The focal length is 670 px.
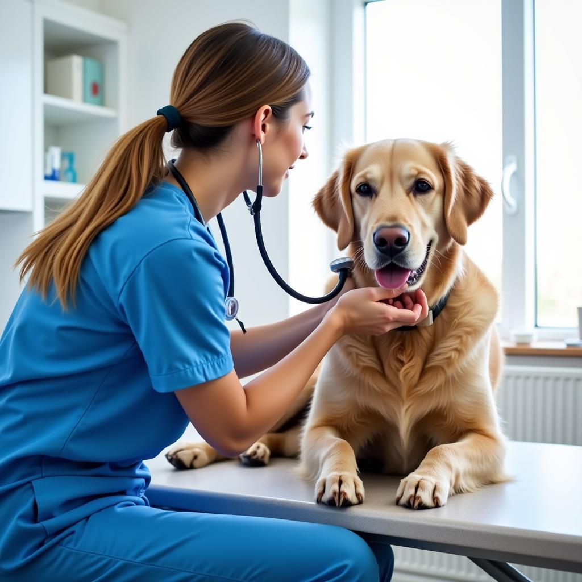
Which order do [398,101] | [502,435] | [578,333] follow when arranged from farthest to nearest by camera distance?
[398,101] > [578,333] > [502,435]

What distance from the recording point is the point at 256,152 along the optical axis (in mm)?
1243

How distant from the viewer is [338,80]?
117 inches

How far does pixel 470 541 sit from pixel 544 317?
1.90 metres

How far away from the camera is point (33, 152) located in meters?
2.71

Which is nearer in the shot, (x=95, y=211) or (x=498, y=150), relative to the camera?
(x=95, y=211)

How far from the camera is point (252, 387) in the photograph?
3.59 feet

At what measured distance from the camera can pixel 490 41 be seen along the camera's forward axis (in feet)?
8.84

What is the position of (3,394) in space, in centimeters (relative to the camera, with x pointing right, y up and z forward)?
(-47, -17, 109)

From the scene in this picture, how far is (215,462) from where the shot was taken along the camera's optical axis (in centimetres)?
151

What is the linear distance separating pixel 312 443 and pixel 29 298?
0.59 meters

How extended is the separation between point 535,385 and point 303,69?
5.06ft

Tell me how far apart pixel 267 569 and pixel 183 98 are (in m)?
0.80

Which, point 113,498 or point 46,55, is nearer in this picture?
point 113,498

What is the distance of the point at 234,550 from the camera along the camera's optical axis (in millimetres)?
951

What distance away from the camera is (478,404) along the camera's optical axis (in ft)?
4.36

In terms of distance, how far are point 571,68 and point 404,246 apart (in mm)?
1758

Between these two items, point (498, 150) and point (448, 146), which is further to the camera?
point (498, 150)

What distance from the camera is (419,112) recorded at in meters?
2.90

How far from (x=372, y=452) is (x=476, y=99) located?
185 cm

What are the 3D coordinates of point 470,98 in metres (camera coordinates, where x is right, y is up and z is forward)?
(0.75, 0.80, 2.76)

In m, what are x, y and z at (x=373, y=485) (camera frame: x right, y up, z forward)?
(0.15, -0.36, 1.24)

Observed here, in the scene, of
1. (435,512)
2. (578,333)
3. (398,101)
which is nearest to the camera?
(435,512)
